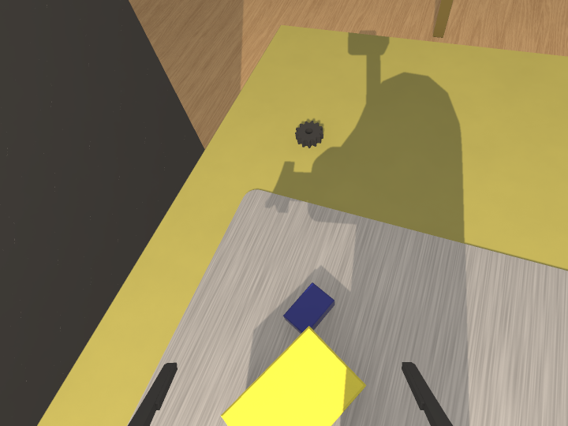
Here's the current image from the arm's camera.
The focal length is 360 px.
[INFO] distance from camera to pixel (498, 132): 39.3 centimeters
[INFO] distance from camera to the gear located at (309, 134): 41.5 centimeters
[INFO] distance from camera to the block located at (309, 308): 30.7 centimeters
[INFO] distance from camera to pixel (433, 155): 39.0 centimeters
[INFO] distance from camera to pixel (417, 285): 32.0 centimeters
